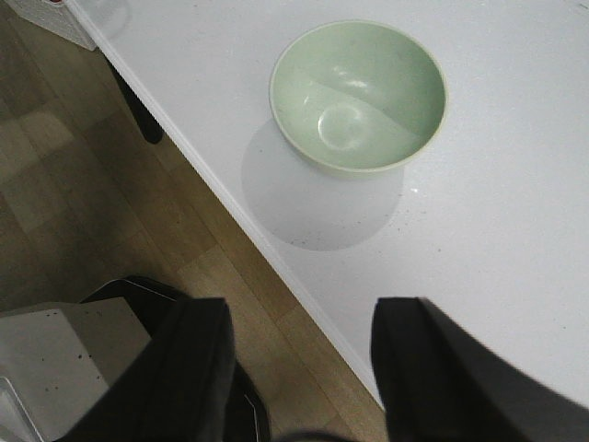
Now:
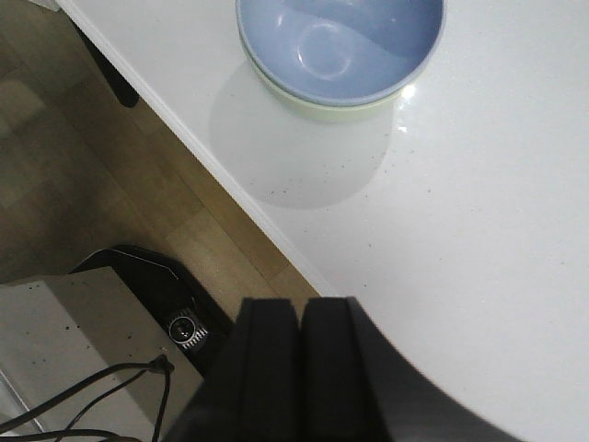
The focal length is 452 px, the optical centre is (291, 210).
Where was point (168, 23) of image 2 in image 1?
[206, 83]
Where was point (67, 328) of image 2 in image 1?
[80, 357]
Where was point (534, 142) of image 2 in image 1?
[537, 210]
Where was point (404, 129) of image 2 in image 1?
[416, 191]
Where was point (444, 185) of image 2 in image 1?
[451, 246]
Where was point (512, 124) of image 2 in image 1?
[517, 193]
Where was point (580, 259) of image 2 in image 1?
[579, 324]
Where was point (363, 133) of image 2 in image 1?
[378, 192]
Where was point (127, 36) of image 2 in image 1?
[169, 93]
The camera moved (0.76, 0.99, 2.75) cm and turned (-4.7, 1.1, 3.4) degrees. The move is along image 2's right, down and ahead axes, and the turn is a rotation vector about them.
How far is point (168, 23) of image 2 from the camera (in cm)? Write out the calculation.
Same point in image 1: (206, 83)
Lens distortion: small
With the camera's turn undone = (206, 83) rotated by (4.7, -1.1, -3.4) degrees = (186, 47)
Disparity in y = 47 - 23 = 24 px
Pixels from centre = 47 - 210 = -163 px
Depth = (focal length * move down - pixels from centre * move ahead) / disparity = (452 * 0.99 - (-163) * 2.75) / 24 = (447.48 - (-448.25)) / 24 = 895.73 / 24 = 37.3 cm
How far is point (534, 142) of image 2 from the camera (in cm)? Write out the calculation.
Same point in image 1: (537, 210)
Lens distortion: small
With the camera's turn undone = (537, 210) rotated by (4.7, -1.1, -3.4) degrees = (525, 159)
Disparity in y = 159 - 142 = 17 px
Pixels from centre = 159 - 210 = -51 px
Depth = (focal length * move down - pixels from centre * move ahead) / disparity = (452 * 0.99 - (-51) * 2.75) / 17 = (447.48 - (-140.25)) / 17 = 587.73 / 17 = 34.6 cm
